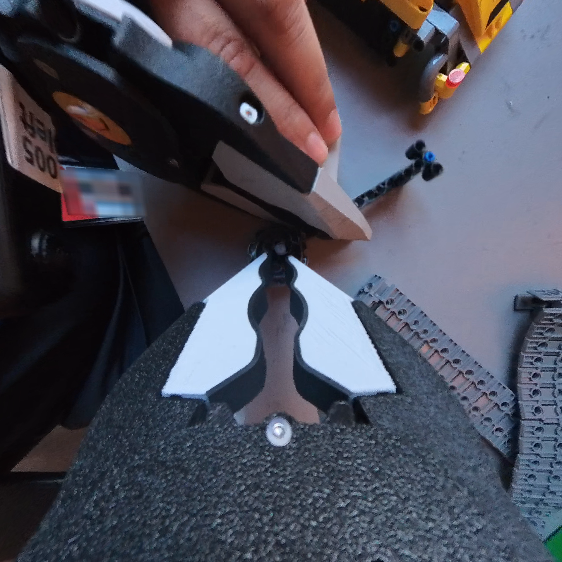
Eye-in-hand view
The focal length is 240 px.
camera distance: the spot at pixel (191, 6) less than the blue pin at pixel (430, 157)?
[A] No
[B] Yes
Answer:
B
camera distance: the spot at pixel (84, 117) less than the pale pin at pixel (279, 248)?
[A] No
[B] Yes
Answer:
B
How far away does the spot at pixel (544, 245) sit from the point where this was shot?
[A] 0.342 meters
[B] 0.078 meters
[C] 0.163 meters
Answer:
C
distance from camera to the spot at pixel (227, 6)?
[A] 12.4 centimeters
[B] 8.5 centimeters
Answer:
B
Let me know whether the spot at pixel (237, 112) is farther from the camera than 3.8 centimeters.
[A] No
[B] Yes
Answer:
B
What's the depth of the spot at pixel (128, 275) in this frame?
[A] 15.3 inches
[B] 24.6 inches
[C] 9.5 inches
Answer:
C
